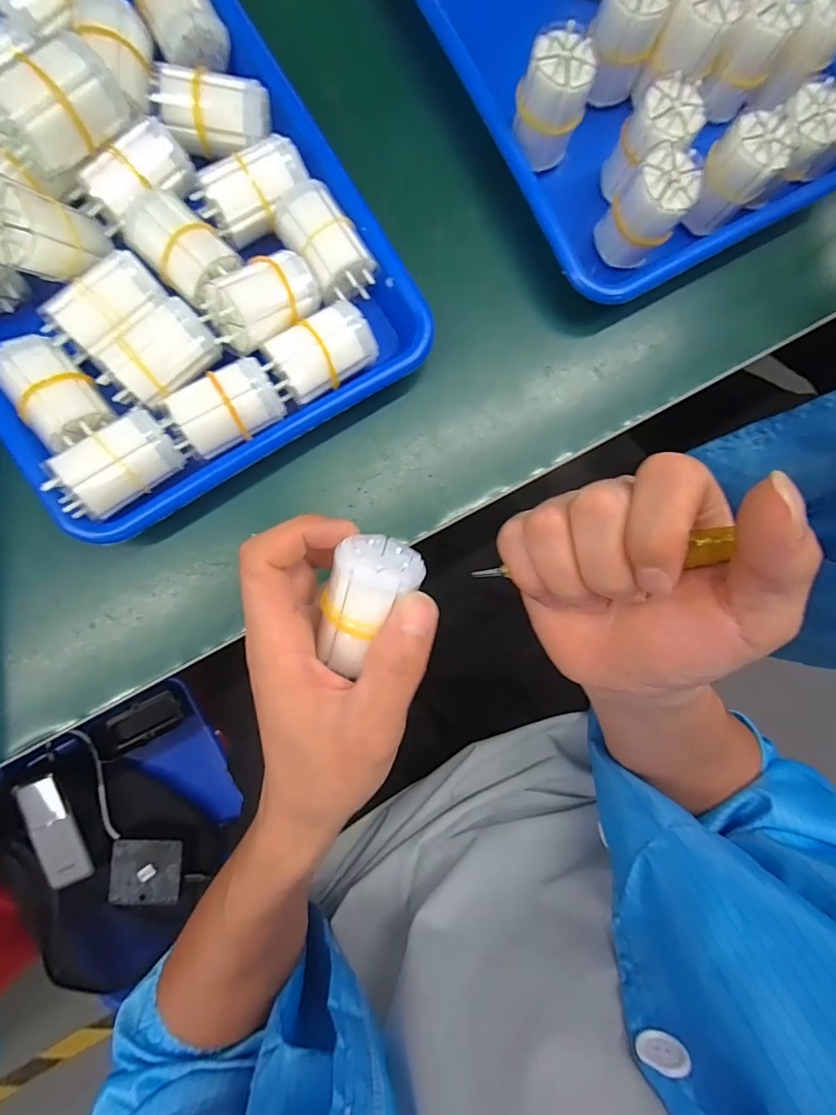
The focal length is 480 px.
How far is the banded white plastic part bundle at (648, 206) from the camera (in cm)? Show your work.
Edges: (691, 152), (609, 266)
True span: about 8.7 cm
Apparent span = sqrt((691 - 609)^2 + (266 - 152)^2) = 140 px
Depth = focal length * true span / apparent span = 480 * 8.7 / 140 = 29.8 cm
